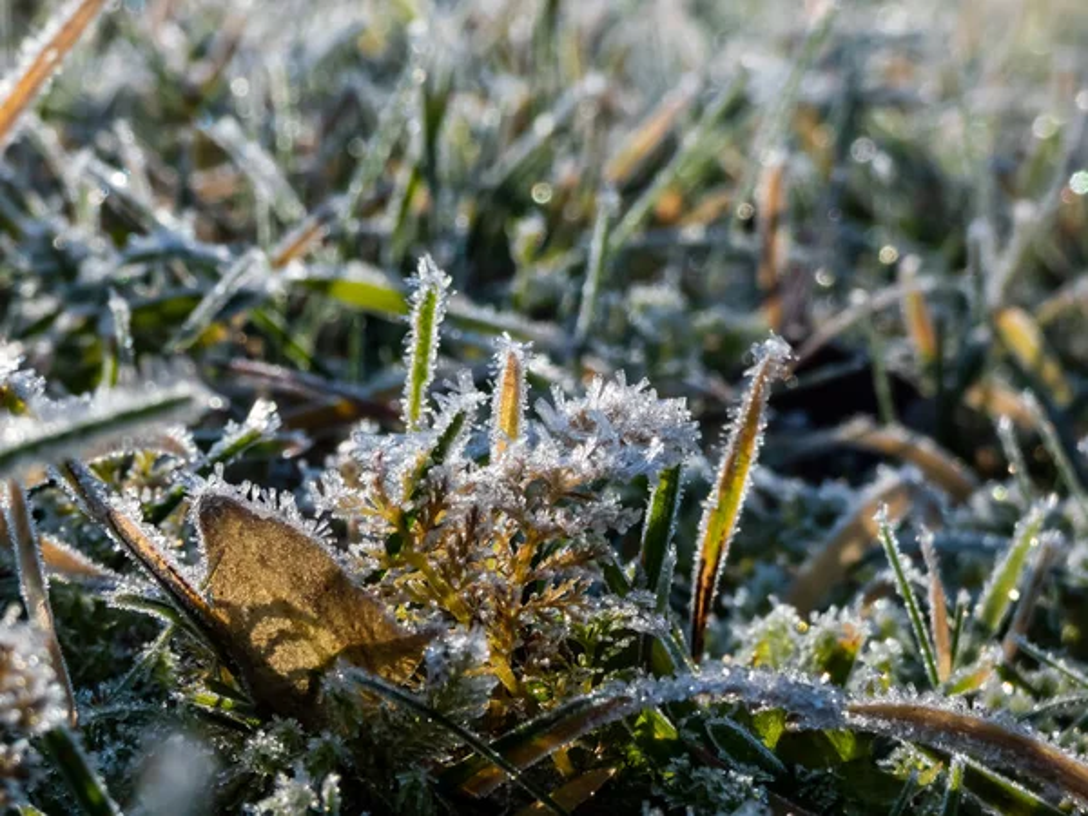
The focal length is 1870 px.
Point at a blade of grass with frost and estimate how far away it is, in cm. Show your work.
Location: (642, 699)
Endpoints: (439, 778), (838, 691)
Size in pixels = sqrt((838 - 439)^2 + (778 - 691)^2) = 408 px
True size: about 4.3 cm
Depth = focal length * true size / size in pixels = 1870 * 4.3 / 408 = 19.7 cm
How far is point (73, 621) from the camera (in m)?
0.236
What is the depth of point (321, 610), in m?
0.204
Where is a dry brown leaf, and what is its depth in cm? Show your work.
Location: (292, 606)
Endpoints: (193, 512), (396, 680)
Size in pixels = sqrt((396 - 193)^2 + (680 - 512)^2) = 264 px
True size: about 2.9 cm
Depth = focal length * true size / size in pixels = 1870 * 2.9 / 264 = 20.5 cm
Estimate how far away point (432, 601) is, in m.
0.205
